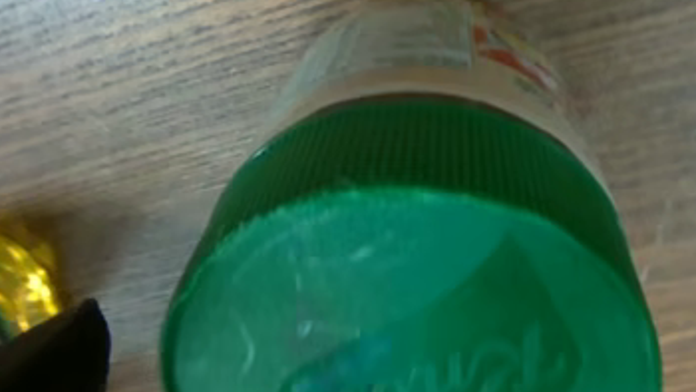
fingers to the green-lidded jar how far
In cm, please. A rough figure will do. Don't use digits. two centimetres
